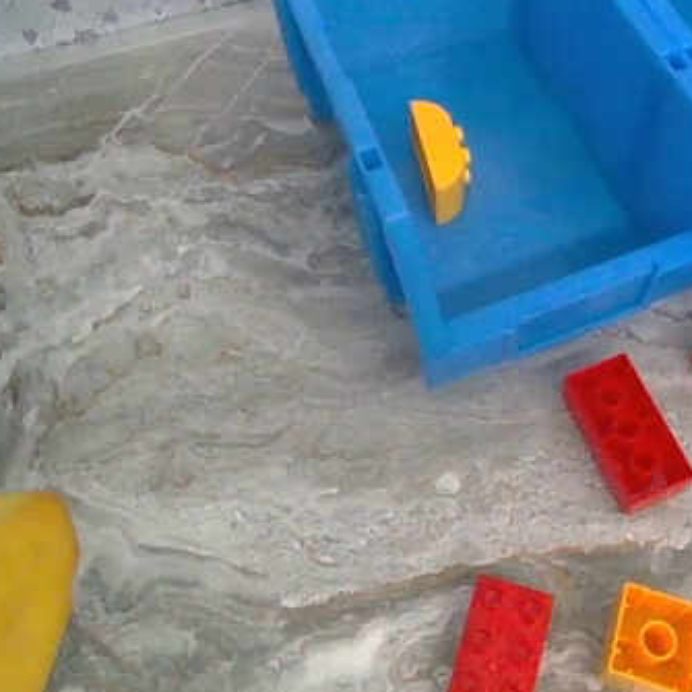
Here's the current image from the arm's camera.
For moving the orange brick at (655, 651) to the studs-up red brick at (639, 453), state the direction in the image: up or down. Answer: up
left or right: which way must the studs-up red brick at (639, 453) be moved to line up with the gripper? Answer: left
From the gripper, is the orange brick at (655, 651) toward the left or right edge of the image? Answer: right
